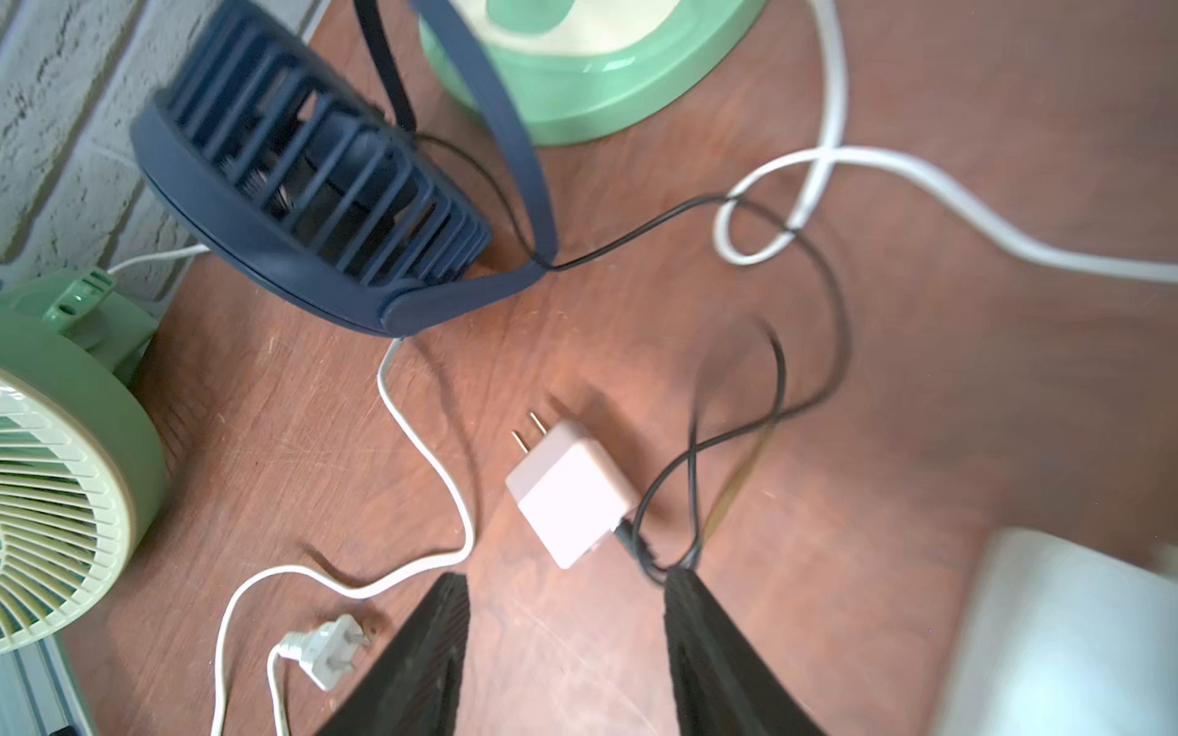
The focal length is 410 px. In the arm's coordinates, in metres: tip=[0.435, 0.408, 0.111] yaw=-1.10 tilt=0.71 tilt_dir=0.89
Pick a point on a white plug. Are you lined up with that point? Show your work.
White plug: at (325, 647)
Going straight down, the gripper lands at: (651, 525)
Offset right in the picture ~ -0.164 m
Offset up in the picture ~ -0.065 m
Picture right, in the arm's axes = (cos(yaw), sin(yaw)) = (cos(-1.10), sin(-1.10)) = (0.454, -0.891)
Picture up, in the arm's axes = (-sin(yaw), cos(yaw)) = (0.891, 0.454)
Move = offset right * picture right + offset up * picture up = -0.164 * (0.454, -0.891) + (-0.065) * (0.891, 0.454) = (-0.132, 0.117) m
Target = tip + move = (0.435, 0.408) + (-0.132, 0.117) = (0.303, 0.525) m
Distance to move = sqrt((-0.132)**2 + 0.117**2) = 0.176 m
Lined up (within 0.02 m)? 0.176 >= 0.02, so no
